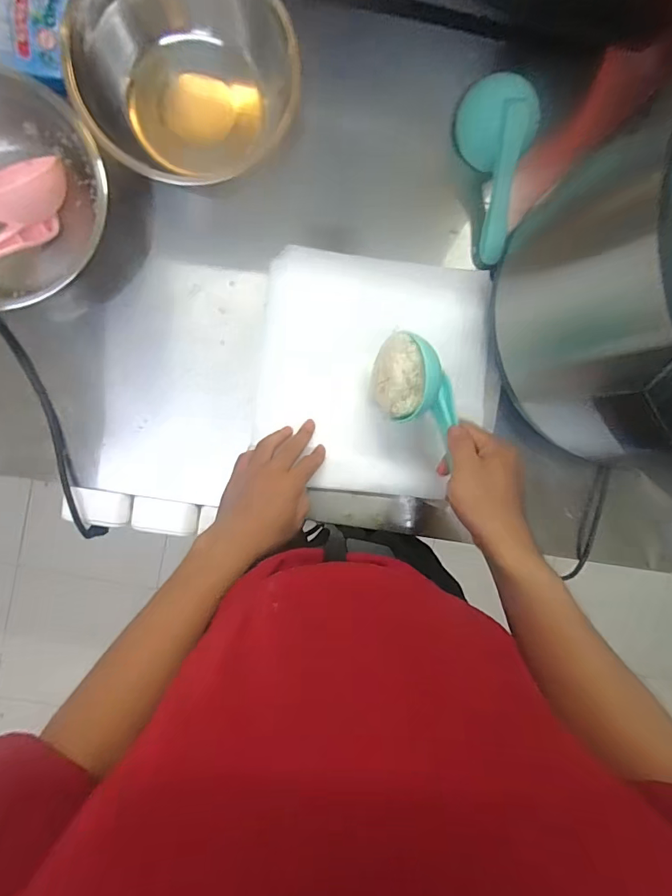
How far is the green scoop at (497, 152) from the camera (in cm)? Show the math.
Endpoints: (527, 79), (475, 265)
Physical span ≈ 23.3 cm
Span in pixels = √((527 - 475)² + (265 - 79)²) = 193 px
Focal length ≈ 450 px
Depth = focal length · physical span / span in pixels = 450 · 23.3 / 193 = 54.3 cm
